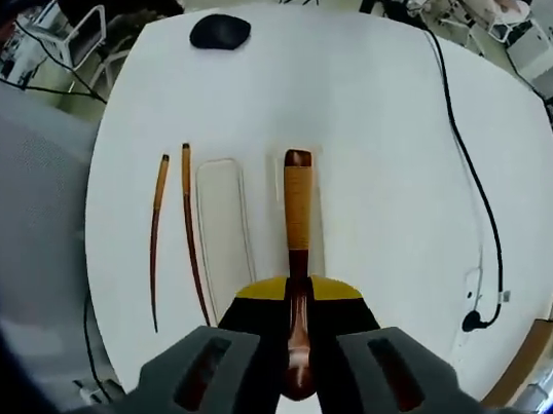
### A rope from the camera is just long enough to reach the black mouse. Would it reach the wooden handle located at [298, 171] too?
yes

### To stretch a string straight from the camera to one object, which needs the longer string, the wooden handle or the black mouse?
the black mouse

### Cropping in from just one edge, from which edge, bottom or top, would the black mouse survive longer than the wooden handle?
bottom

